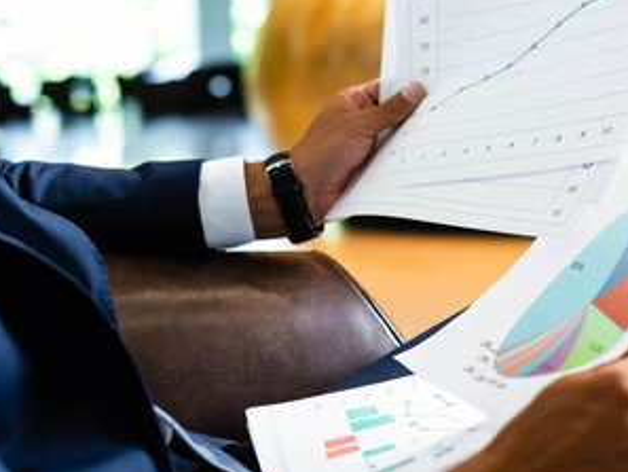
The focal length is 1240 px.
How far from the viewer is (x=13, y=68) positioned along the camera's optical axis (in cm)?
898

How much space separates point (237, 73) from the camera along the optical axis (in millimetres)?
9567

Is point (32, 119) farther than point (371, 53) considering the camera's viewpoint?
Yes

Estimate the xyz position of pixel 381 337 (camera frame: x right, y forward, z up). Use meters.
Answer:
(0.06, 1.17, -0.10)

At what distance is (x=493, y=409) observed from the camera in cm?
76

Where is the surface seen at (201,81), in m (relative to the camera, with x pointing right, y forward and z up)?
(-0.85, 9.47, 1.18)

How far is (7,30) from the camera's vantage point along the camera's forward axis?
8806mm

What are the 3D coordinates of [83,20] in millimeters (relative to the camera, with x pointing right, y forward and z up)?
(-1633, 8844, 1529)

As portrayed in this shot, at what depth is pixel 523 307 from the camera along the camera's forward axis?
825mm

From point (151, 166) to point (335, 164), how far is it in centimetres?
19

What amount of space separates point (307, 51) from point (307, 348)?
3303 millimetres

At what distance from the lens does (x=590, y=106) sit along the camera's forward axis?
829 mm

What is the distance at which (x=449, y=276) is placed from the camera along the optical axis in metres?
3.77

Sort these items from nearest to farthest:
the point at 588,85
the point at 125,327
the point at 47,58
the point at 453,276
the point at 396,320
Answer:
1. the point at 588,85
2. the point at 125,327
3. the point at 396,320
4. the point at 453,276
5. the point at 47,58

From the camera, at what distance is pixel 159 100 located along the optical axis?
932 cm

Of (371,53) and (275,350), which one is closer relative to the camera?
(275,350)

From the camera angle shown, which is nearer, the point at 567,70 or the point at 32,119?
the point at 567,70

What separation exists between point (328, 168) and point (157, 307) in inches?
8.1

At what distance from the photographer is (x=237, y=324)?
3.75 ft

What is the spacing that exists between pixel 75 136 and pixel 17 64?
65 cm

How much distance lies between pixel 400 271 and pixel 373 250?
1.59 ft

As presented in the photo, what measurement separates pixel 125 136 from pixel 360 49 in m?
4.94

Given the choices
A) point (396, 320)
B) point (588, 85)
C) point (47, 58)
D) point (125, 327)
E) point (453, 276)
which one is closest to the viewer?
point (588, 85)
